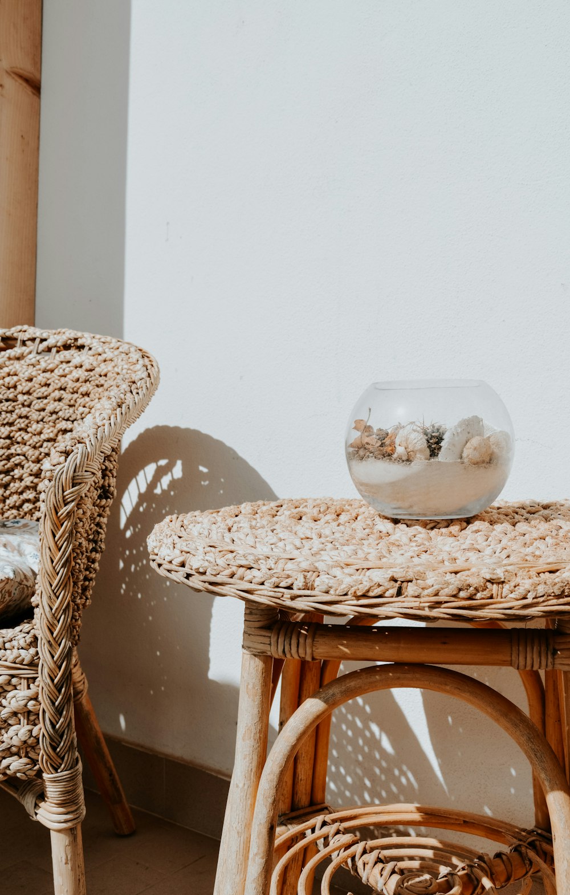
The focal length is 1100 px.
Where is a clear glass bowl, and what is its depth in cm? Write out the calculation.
Location: (430, 447)
Edges: (346, 449), (513, 446)
Apparent span = √((513 - 346)² + (449 - 446)²) = 167 px
Actual span ≈ 17.9 cm
Distance = focal length × actual span / apparent span = 1100 × 17.9 / 167 = 117.9 cm
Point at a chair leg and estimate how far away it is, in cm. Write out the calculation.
Location: (98, 755)
Edges: (75, 653), (125, 834)
Apparent span = √((125 - 75)² + (834 - 653)²) = 188 px
Actual span ≈ 28.1 cm
Distance = focal length × actual span / apparent span = 1100 × 28.1 / 188 = 164.4 cm
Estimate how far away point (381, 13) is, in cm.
150.0
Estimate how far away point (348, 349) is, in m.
1.542
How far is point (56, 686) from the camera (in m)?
1.298
